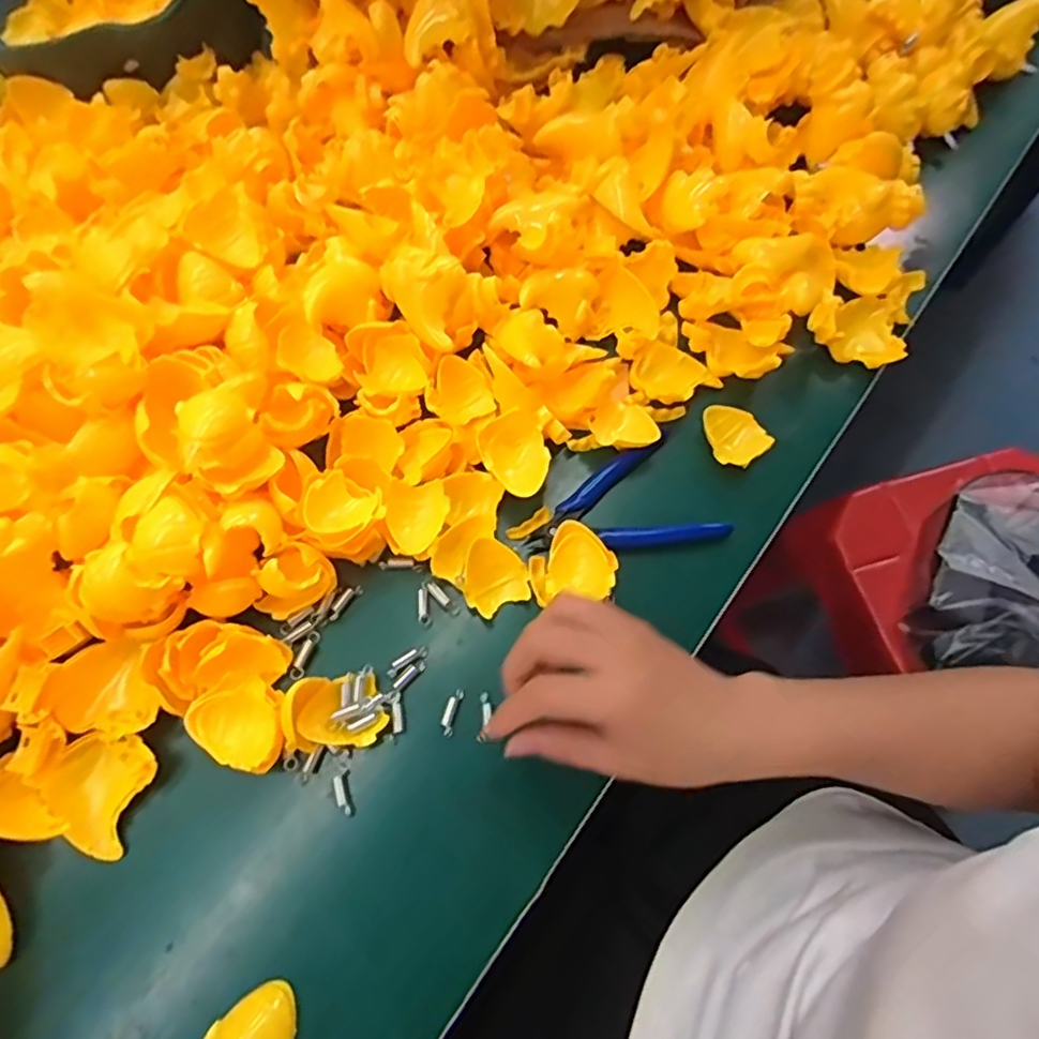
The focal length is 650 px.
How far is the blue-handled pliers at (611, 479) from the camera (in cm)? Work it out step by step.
Edge pixels: (528, 536), (729, 535)
Physical span parallel to the image plane ~ 12.6 cm
Apparent span = sqrt((729 - 528)**2 + (536 - 535)**2) = 201 px
Depth = focal length * physical span / apparent span = 650 * 12.6 / 201 = 40.7 cm
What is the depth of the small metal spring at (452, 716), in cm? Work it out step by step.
Edge pixels: (458, 690), (444, 735)
Physical span parallel to the image plane ~ 2.6 cm
Apparent span = sqrt((458 - 444)**2 + (735 - 690)**2) = 47 px
Depth = focal length * physical span / apparent span = 650 * 2.6 / 47 = 36.0 cm
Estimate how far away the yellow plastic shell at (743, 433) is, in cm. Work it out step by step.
Edge pixels: (706, 439), (774, 439)
Physical span parallel to the image plane ~ 4.5 cm
Apparent span = 774 - 706 = 68 px
Depth = focal length * physical span / apparent span = 650 * 4.5 / 68 = 43.0 cm
